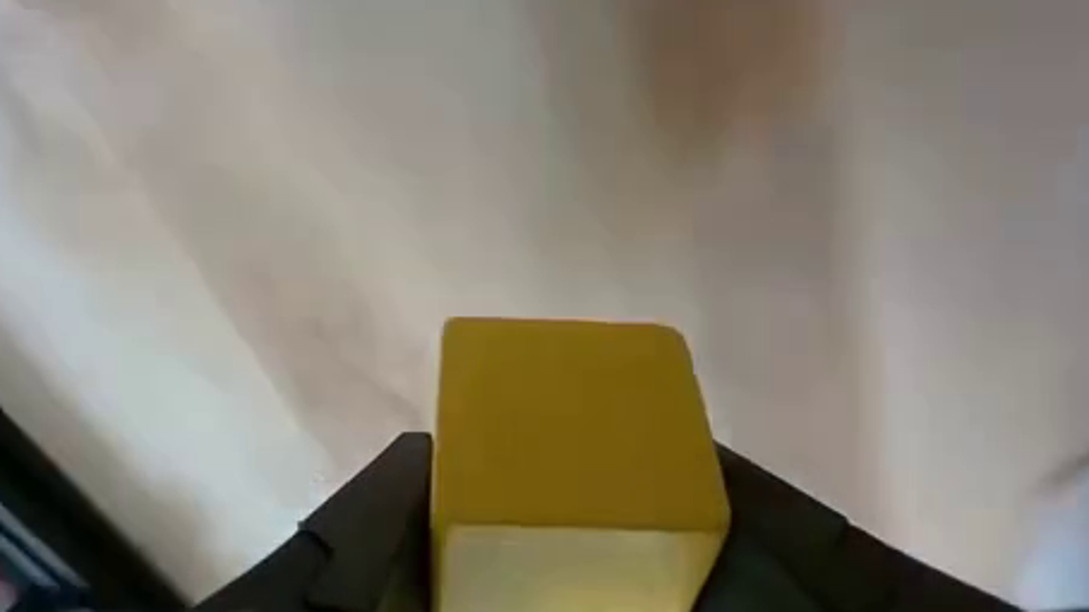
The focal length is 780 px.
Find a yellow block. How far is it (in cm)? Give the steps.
Position in the image: (576, 486)
Edge pixels: (434, 534), (722, 537)
Span in pixels = sqrt((722 - 434)^2 + (537 - 534)^2) = 288 px
Actual span ≈ 2.7 cm
Depth = focal length * actual span / span in pixels = 780 * 2.7 / 288 = 7.3 cm
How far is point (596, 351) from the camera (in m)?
0.088
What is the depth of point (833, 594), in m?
0.062
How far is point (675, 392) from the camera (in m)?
0.084
